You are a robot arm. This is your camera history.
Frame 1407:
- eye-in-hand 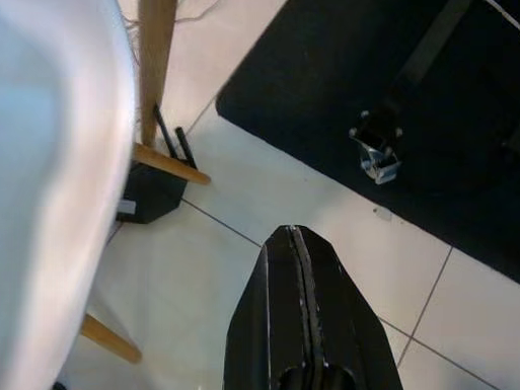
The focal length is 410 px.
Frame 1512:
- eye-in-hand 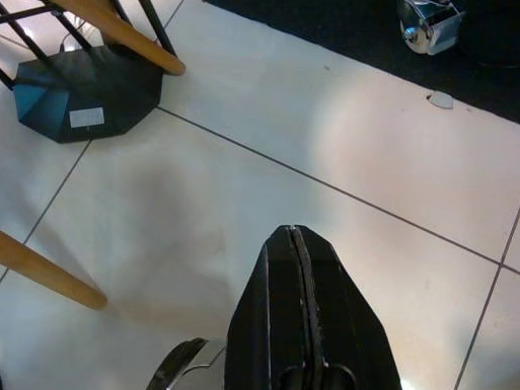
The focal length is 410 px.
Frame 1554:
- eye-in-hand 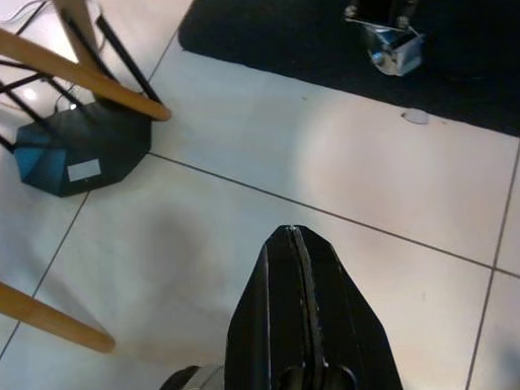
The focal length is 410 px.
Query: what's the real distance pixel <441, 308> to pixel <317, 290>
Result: about 55.6cm
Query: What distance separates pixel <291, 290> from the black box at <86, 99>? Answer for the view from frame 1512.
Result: about 65.8cm
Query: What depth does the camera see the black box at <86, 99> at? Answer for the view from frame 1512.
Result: about 64.8cm
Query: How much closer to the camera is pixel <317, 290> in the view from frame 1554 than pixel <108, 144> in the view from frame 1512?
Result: 57.6cm
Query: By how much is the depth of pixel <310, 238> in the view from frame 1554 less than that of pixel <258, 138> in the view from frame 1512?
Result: 52.8cm
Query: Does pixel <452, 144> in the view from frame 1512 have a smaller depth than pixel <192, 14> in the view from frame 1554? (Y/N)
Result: Y
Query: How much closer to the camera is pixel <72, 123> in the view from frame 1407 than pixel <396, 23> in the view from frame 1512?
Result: 28.1cm
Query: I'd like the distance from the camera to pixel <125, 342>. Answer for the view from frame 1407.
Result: about 75.7cm
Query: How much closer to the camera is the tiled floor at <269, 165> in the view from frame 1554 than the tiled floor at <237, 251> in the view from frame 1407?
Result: 19.8cm
